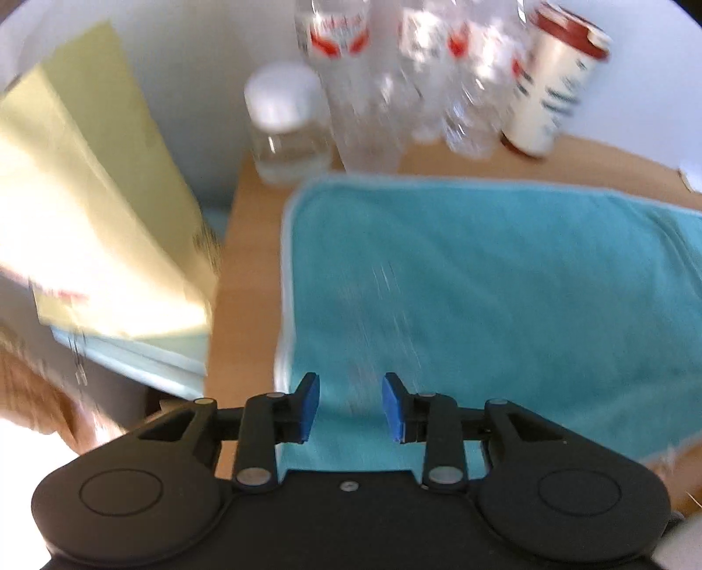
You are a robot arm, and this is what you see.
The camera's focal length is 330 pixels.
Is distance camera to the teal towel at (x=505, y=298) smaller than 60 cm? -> yes
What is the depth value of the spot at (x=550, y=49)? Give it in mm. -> approximately 213 mm
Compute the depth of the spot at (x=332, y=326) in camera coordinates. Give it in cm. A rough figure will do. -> approximately 26 cm
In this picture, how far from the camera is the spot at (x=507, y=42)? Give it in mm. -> approximately 204 mm
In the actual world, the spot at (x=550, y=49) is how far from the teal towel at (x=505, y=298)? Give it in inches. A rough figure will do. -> approximately 10 in
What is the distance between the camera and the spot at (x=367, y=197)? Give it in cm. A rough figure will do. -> approximately 31 cm
